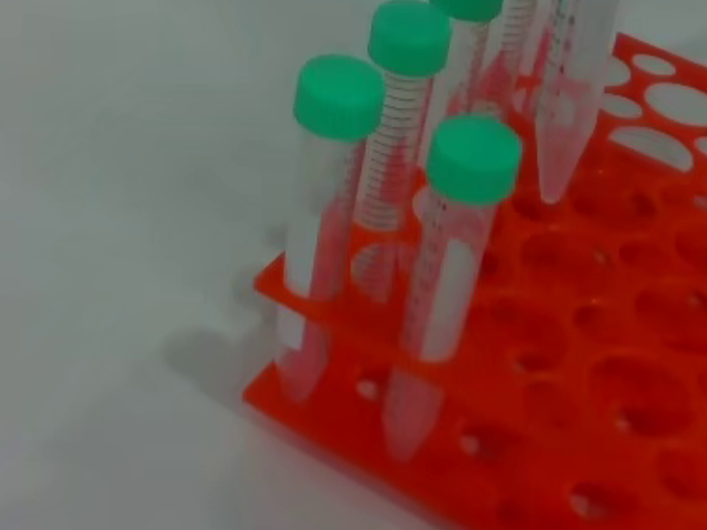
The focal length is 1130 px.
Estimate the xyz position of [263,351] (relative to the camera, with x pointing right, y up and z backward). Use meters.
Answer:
(-0.028, -0.027, -0.356)

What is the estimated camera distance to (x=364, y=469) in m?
0.32

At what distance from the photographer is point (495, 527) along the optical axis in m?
0.31

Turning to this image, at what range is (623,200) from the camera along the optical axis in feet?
1.19

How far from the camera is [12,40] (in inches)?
18.32

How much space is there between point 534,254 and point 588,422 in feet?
0.23

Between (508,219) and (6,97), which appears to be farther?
(6,97)

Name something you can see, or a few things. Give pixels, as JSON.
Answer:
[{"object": "held tube", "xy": [586, 12]}]

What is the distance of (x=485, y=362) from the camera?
0.29m

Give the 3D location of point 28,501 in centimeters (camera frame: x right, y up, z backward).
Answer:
(-8.7, -6.3, -30.5)

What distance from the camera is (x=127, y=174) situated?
16.25 inches

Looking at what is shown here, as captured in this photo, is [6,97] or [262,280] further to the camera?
[6,97]

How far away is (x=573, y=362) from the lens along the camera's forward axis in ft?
0.98

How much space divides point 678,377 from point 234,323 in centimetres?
14.0

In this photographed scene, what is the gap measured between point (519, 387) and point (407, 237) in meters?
0.06

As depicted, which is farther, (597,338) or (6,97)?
(6,97)

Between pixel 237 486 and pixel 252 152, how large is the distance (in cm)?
15.6

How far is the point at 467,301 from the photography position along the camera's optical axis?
11.19 inches
